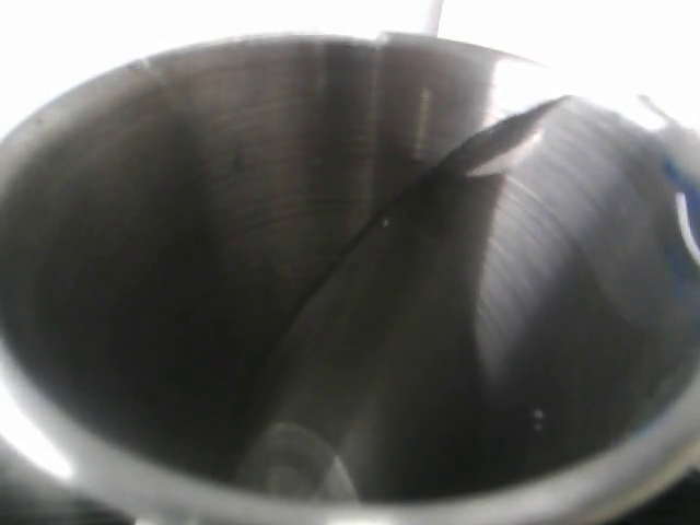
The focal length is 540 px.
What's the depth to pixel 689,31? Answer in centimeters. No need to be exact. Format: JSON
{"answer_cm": 30}
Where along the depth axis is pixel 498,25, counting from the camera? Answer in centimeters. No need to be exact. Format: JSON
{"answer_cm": 46}
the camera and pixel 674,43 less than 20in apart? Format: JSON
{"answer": true}
